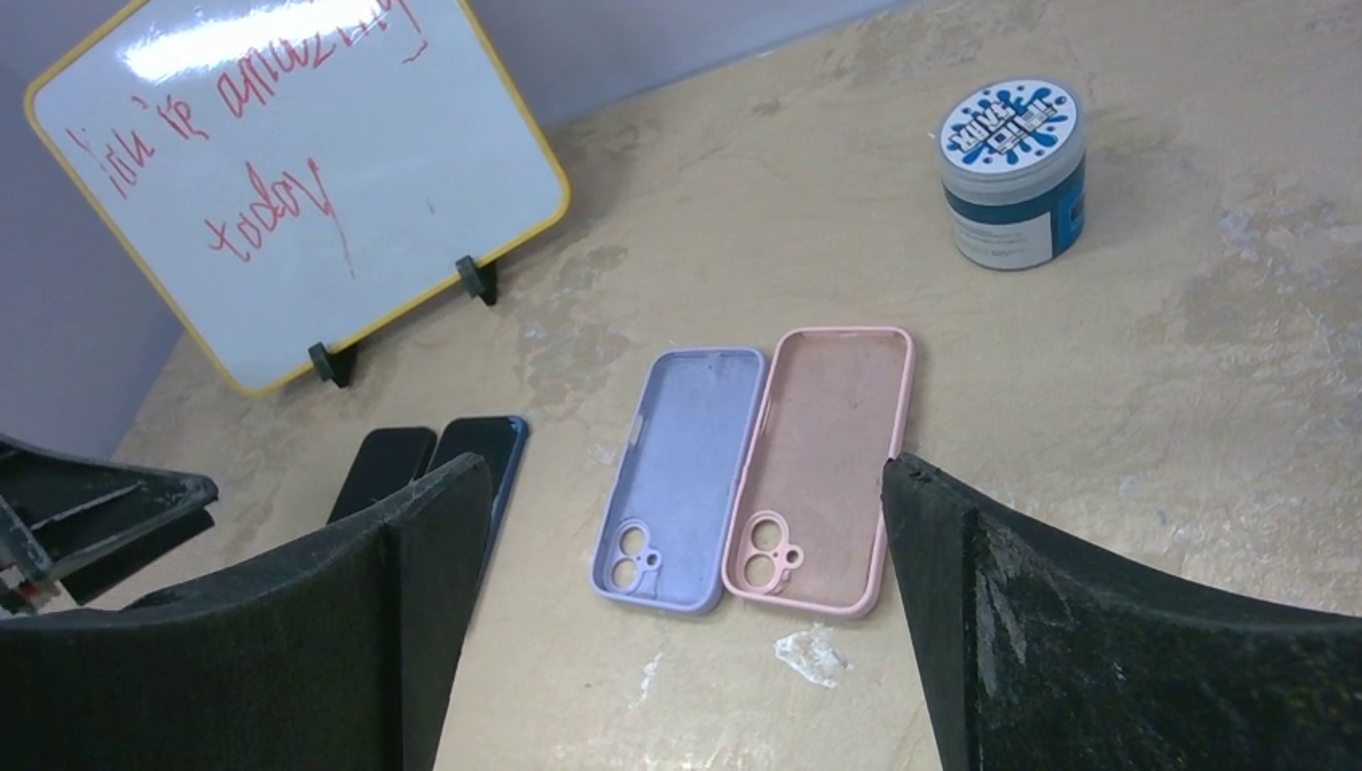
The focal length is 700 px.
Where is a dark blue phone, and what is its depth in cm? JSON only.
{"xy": [489, 437], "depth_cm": 46.1}
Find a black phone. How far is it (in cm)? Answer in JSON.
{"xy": [384, 469], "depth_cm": 49.8}
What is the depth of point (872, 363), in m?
0.370
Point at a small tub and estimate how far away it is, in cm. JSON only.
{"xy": [1014, 148], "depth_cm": 31.1}
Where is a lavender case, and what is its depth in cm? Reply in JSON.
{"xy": [664, 526], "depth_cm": 37.4}
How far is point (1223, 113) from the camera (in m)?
0.351
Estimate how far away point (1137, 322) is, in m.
0.320
